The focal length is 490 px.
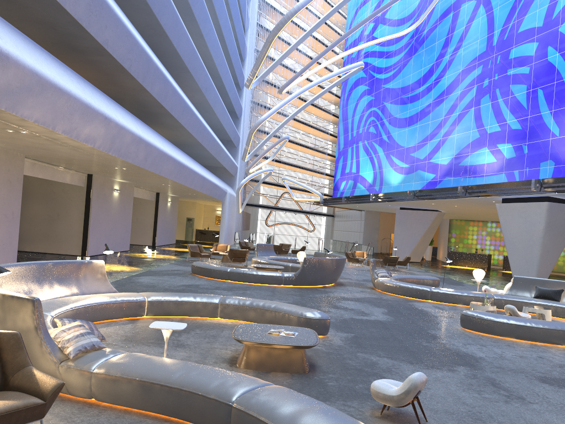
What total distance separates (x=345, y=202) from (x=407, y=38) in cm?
1288

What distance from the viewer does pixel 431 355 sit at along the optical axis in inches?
311

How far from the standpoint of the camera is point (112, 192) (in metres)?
22.7

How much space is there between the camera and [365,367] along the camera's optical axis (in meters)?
6.86

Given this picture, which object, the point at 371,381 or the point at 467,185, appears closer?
the point at 371,381

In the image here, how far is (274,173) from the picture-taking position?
5310cm

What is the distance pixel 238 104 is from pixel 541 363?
35.3 meters

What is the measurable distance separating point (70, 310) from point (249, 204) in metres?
42.5

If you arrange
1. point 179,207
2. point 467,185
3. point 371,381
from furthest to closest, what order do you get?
point 179,207
point 467,185
point 371,381

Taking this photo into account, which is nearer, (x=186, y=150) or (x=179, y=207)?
(x=186, y=150)

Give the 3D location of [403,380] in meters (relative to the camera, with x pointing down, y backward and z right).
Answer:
(1.98, -6.40, 1.58)

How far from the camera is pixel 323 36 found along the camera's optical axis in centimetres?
5963

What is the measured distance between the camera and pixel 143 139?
14971 mm

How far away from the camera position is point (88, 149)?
12.6 metres

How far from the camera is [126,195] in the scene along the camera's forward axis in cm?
2463

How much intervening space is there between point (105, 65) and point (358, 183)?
27553mm

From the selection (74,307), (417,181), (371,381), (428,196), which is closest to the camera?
(371,381)

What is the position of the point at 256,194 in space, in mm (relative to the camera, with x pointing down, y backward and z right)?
(-3590, -50675, -2716)

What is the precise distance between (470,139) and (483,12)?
705 centimetres

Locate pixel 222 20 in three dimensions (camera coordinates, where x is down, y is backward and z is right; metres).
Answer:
(-12.48, -29.28, -3.62)

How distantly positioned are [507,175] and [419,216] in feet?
41.5

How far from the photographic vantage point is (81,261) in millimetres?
8748

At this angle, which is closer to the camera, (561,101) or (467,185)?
(561,101)
